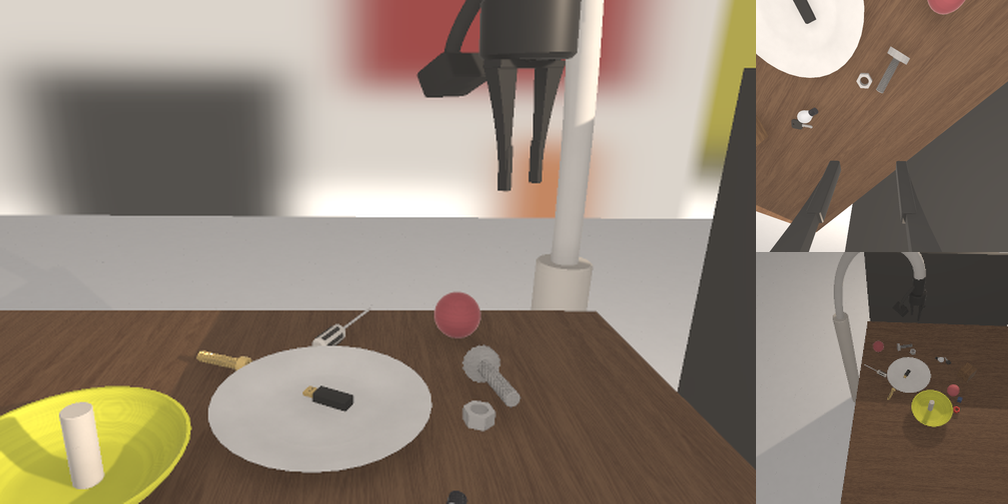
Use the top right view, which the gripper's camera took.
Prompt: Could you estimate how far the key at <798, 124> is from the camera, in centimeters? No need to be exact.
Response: 33 centimeters.

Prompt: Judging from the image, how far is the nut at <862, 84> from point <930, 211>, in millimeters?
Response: 392 millimeters.

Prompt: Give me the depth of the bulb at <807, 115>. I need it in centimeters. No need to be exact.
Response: 30 centimeters.

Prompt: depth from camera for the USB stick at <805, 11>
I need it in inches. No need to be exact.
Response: 9 inches.

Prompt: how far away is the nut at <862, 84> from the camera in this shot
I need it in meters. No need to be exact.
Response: 0.28 meters.

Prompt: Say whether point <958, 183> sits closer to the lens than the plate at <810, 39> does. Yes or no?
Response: No.

